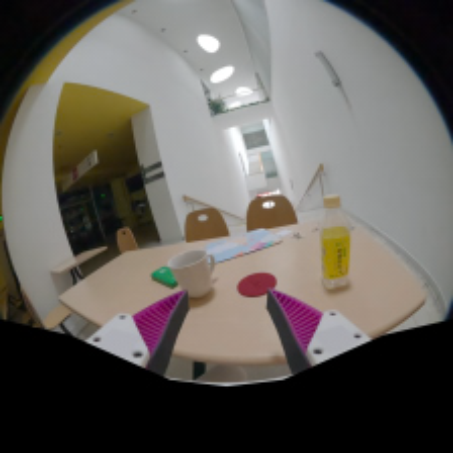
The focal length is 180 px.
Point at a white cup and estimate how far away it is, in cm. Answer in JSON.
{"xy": [193, 272], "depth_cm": 35.6}
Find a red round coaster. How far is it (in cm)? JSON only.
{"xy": [257, 286], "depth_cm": 37.1}
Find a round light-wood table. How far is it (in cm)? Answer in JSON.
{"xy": [300, 286], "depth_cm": 32.6}
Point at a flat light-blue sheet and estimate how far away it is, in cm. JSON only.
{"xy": [243, 251], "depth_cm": 57.8}
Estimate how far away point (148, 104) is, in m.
2.867
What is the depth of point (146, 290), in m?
0.471
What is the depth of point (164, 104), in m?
3.346
